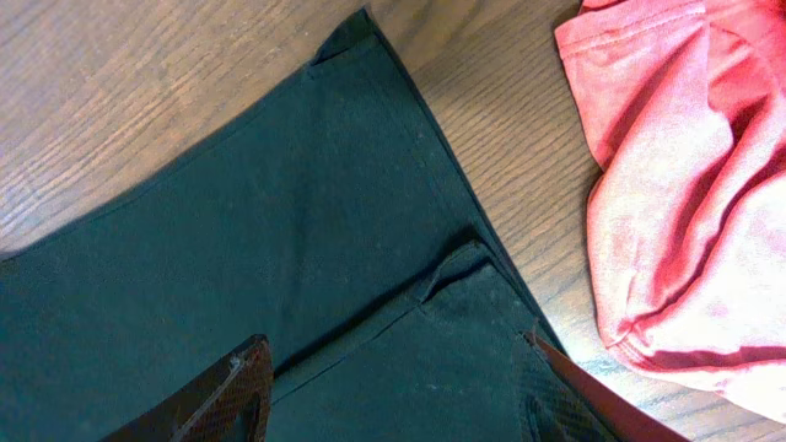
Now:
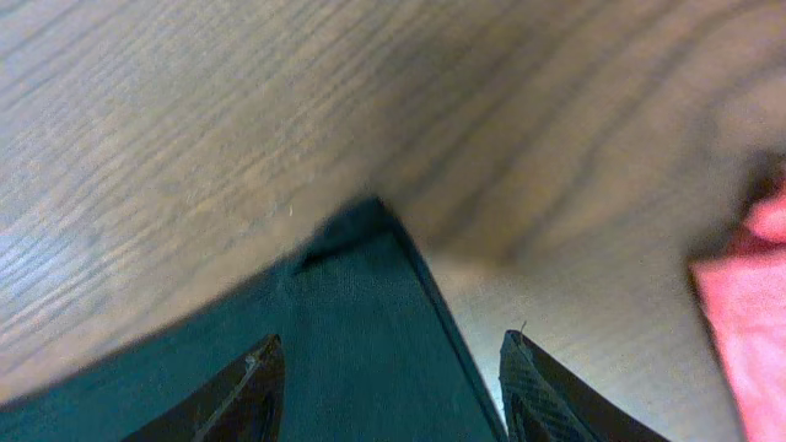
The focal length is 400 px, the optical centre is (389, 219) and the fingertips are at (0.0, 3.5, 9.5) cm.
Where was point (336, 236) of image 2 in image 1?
[339, 41]
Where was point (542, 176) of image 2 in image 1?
out of view
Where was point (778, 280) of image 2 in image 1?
[588, 21]
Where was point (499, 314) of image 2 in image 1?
[444, 78]
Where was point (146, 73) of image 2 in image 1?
out of view
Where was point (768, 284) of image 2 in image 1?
[584, 25]
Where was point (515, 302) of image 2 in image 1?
[453, 68]
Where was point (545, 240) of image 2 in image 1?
[469, 28]
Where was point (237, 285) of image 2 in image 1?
[272, 88]
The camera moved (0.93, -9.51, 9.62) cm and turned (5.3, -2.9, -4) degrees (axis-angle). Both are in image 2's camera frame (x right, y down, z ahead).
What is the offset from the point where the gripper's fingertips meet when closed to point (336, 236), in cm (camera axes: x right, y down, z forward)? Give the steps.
Same point in image 1: (339, 41)
Lens distortion: small
With the camera's turn undone = (339, 41) rotated by (-5.3, 2.9, 4) degrees = (372, 82)
Shift in y = 82 - 236 = -154 px
Pixels from centre = 82 - 219 = -137 px
Depth = (focal length * move down - pixels from centre * move ahead) / shift = (400 * (-9.51) - (-137) * 9.62) / (-154) = (-3804 - (-1317.94)) / (-154) = -2486.06 / (-154) = 16.1 cm
Right of the camera = (x - centre x) * depth / focal length = (336 - 389) * 16.1 / 400 = -2.1 cm
Down from the camera = (y - centre y) * depth / focal length = (236 - 219) * 16.1 / 400 = 0.7 cm
From the fingertips = (right, down, depth) - fingertips = (-2.1, 0.7, 16.1) - (0.0, 3.5, 9.5) = (-2.1, -2.8, 6.6) cm
If I closed now, would that point be between the fingertips? no
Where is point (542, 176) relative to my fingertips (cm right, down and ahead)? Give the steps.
Same point in image 1: out of view, so can't triangulate
Estimated depth ≈ 14.8 cm
Right of the camera = (x - centre x) * depth / focal length = (542 - 389) * 14.8 / 400 = 5.7 cm
Down from the camera = (y - centre y) * depth / focal length = (176 - 219) * 14.8 / 400 = -1.6 cm
From the fingertips = (right, down, depth) - fingertips = (5.7, -1.6, 14.8) - (0.0, 3.5, 9.5) = (5.7, -5.1, 5.3) cm
If I closed now, would that point be between the fingertips? no
